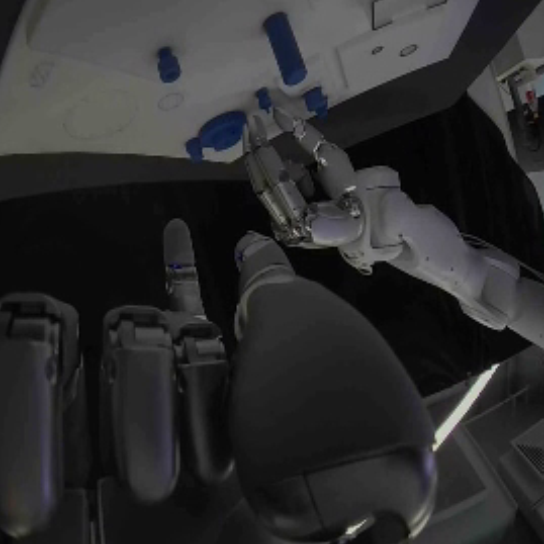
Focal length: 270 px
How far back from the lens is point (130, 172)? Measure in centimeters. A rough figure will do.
33
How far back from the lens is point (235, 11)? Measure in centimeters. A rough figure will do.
13
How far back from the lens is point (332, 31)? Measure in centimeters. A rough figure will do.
20
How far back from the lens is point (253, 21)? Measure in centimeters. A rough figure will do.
15
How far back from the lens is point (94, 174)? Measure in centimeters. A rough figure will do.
28
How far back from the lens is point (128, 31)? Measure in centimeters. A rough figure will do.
11
